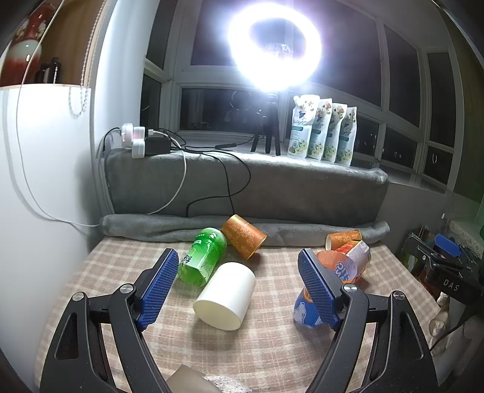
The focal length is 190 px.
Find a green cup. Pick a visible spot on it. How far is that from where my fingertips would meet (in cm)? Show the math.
Where the fingertips would meet: pixel (238, 249), depth ≈ 13.1 cm
Green cup: pixel (195, 267), depth ≈ 29.1 cm
Ahead = object depth - fingertip depth = 29.1 - 13.1 = 16.0 cm
Right of the fingertips ≈ -7.1 cm
Down from the fingertips ≈ 7.6 cm
Distance = √(ahead² + right² + down²) = √(16.0² + (-7.1)² + 7.6²) = 19.1 cm
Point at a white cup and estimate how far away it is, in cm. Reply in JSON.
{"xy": [222, 303], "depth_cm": 21.3}
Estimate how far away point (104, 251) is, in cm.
34.9
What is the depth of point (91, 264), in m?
0.300
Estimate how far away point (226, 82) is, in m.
0.963
